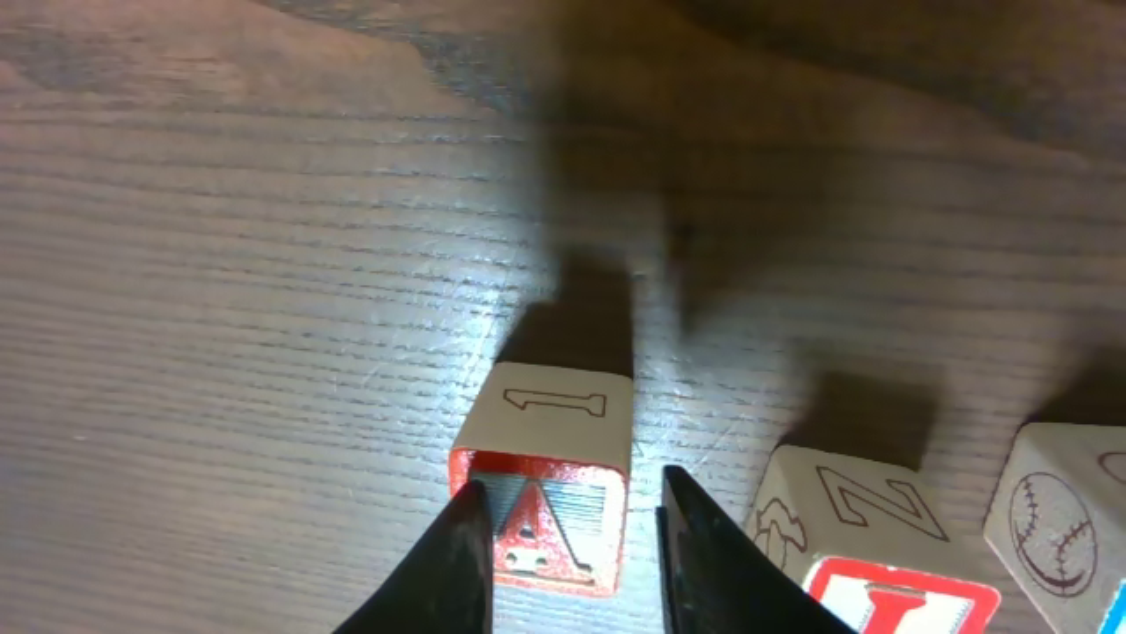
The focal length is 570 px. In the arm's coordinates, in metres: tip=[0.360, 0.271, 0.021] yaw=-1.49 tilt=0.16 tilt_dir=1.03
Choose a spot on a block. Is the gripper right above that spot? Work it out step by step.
Block: at (546, 439)
Going straight down, the gripper lands at: (556, 520)
Error right in the picture ≈ -0.002 m
Error up in the picture ≈ 0.012 m
Picture right, in the arm's axes = (cos(yaw), sin(yaw)) = (cos(-1.49), sin(-1.49)) = (0.081, -0.997)
Picture up, in the arm's axes = (-sin(yaw), cos(yaw)) = (0.997, 0.081)
Move = error right * picture right + error up * picture up = -0.002 * (0.081, -0.997) + 0.012 * (0.997, 0.081) = (0.012, 0.003) m
Goal = tip + move = (0.360, 0.271) + (0.012, 0.003) = (0.372, 0.274) m
Distance to move = sqrt(0.012^2 + 0.003^2) = 0.012 m
Lined up (within 0.02 m)? 0.012 < 0.02, so yes
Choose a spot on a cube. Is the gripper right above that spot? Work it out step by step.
Cube: at (1058, 509)
Going straight down, the gripper lands at: (556, 520)
Error right in the picture ≈ 0.087 m
Error up in the picture ≈ -0.001 m
Picture right, in the arm's axes = (cos(yaw), sin(yaw)) = (cos(-1.49), sin(-1.49)) = (0.081, -0.997)
Picture up, in the arm's axes = (-sin(yaw), cos(yaw)) = (0.997, 0.081)
Move = error right * picture right + error up * picture up = 0.087 * (0.081, -0.997) + (-0.001) * (0.997, 0.081) = (0.006, -0.087) m
Goal = tip + move = (0.360, 0.271) + (0.006, -0.087) = (0.366, 0.184) m
Distance to move = sqrt(0.006^2 + (-0.087)^2) = 0.087 m
Lined up (within 0.02 m)? 0.087 >= 0.02, so no
